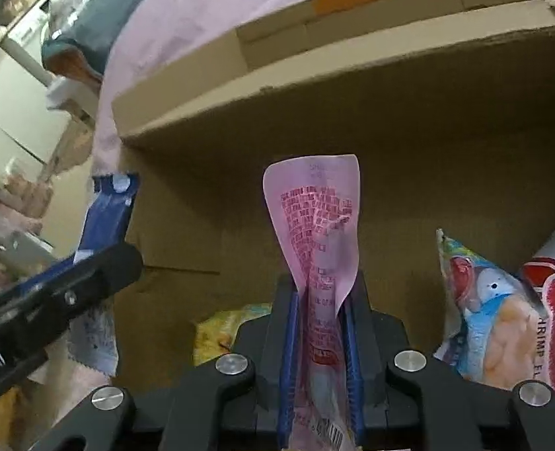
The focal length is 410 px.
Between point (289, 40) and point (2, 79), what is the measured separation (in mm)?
2513

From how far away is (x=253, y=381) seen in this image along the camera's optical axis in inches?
3.09

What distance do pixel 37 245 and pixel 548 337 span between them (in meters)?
1.814

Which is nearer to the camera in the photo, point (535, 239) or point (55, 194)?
point (535, 239)

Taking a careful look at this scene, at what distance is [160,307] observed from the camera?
10.56 inches

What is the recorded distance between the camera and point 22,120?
212.9cm

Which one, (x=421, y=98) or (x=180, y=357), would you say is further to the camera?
(x=180, y=357)

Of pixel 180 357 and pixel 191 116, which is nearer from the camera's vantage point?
pixel 191 116

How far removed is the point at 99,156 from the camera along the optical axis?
17.95 inches

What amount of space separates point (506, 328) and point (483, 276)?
0.090 feet

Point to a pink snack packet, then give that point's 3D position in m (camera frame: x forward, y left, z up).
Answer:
(320, 231), at (0.111, -0.012, -0.002)

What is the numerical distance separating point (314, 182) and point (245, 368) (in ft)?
0.186

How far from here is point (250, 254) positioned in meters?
0.303

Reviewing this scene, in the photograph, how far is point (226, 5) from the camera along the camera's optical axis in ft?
1.703

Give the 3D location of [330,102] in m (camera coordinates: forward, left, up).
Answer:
(0.187, -0.025, 0.058)

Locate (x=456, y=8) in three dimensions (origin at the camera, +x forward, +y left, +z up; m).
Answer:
(0.259, -0.136, 0.165)

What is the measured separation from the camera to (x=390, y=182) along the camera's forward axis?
0.809 ft

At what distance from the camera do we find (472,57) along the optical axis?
137 millimetres

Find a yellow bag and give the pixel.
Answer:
(231,324)
